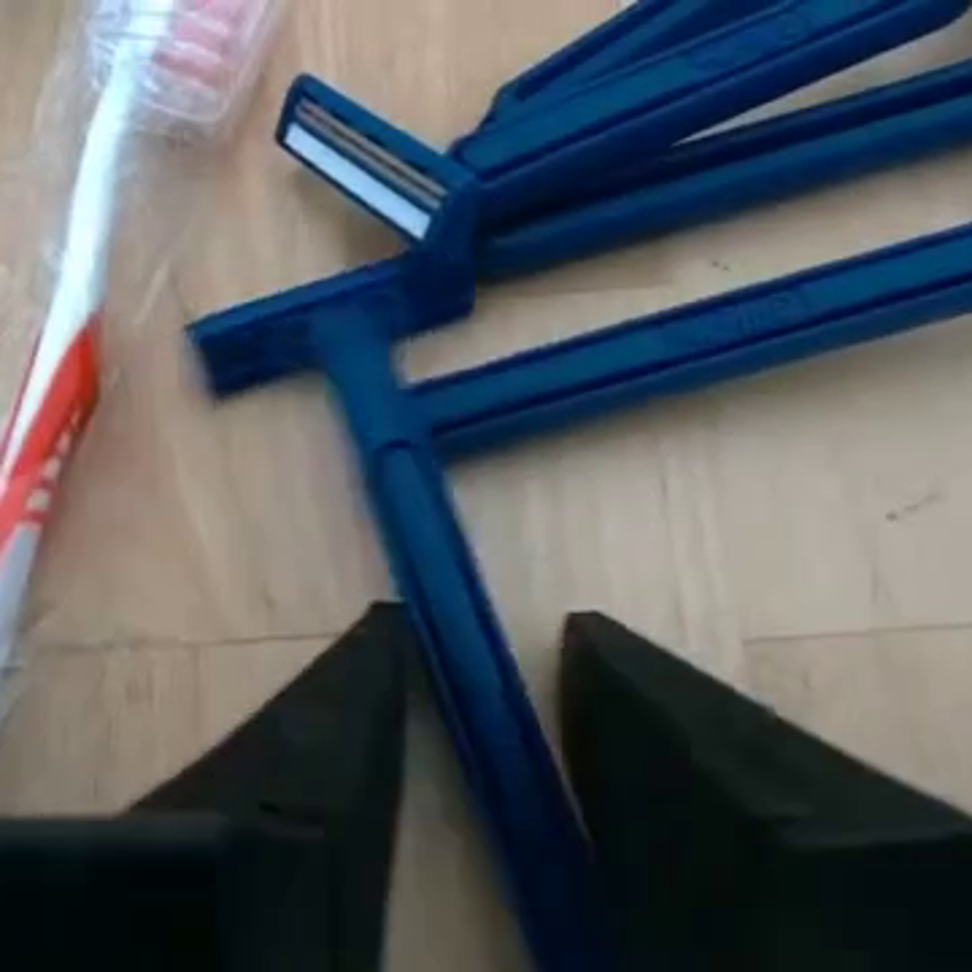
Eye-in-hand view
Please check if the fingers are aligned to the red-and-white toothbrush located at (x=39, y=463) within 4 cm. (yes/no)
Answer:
No
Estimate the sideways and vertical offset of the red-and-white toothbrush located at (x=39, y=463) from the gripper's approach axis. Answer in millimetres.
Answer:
Left: 54 mm, up: 21 mm
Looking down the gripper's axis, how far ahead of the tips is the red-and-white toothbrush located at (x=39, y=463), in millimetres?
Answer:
~5 mm
